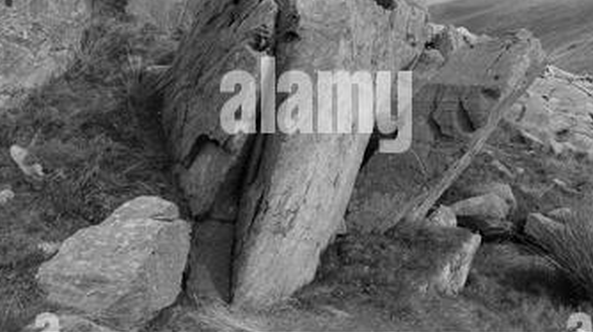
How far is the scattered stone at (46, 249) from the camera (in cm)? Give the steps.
Endpoints: (35, 248), (58, 248)
Actual size ~ 29.5 cm
Size in the image = 58 - 35 = 23 px
Focal length ~ 730 px
Depth = focal length * actual size / size in the image = 730 * 29.5 / 23 = 936.3 cm
